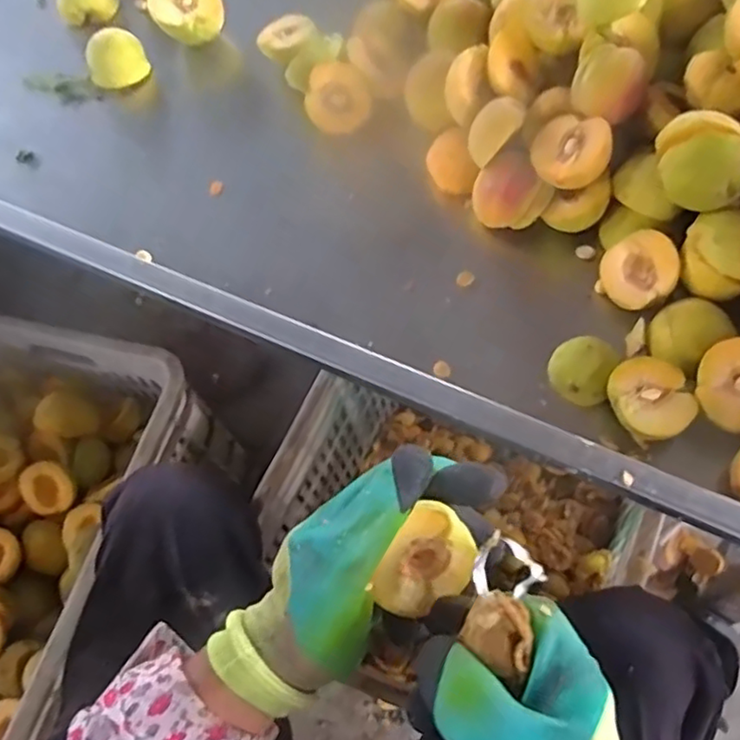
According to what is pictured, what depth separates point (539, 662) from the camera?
0.256 meters

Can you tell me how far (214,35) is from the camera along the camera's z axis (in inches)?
28.69

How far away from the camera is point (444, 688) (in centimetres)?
25.5

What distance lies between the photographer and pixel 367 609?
30.4 cm

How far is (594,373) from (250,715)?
1.045ft

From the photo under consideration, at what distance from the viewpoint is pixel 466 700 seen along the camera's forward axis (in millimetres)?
246

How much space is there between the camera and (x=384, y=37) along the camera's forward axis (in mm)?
673

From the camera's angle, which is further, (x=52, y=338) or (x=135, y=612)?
(x=52, y=338)

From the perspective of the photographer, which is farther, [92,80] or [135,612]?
[92,80]

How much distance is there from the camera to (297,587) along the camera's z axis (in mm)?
291

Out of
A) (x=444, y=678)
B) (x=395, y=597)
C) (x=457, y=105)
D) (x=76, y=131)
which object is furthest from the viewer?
(x=76, y=131)

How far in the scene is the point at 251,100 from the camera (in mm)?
710

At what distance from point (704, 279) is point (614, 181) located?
108mm

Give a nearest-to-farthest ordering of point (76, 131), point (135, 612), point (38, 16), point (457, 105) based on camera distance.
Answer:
1. point (135, 612)
2. point (457, 105)
3. point (76, 131)
4. point (38, 16)

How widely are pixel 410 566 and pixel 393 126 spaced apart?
454 millimetres

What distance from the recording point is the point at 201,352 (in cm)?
97.9

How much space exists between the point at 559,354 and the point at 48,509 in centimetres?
56.4

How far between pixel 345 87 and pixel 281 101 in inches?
3.57

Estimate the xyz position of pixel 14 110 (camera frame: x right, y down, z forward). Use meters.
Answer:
(-0.356, -0.257, 0.729)

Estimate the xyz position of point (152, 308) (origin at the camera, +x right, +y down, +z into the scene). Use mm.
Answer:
(-322, -85, 1022)

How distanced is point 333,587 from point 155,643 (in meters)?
0.128

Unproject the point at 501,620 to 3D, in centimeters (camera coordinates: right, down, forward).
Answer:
(5.9, 11.2, 26.8)

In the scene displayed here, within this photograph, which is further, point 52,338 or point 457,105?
point 52,338
